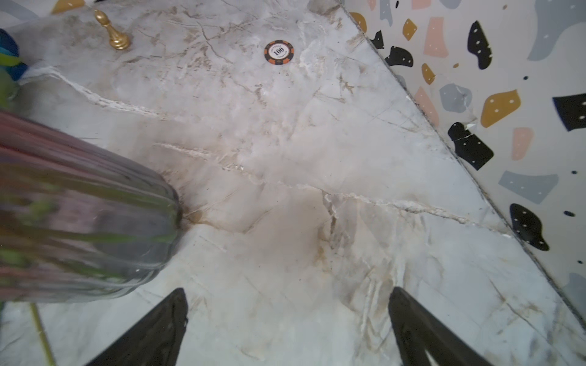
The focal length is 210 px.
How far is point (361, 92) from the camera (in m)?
0.248
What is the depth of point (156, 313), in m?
0.076
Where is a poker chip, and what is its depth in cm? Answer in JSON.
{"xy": [279, 48], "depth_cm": 27.5}
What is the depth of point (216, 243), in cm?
19.2
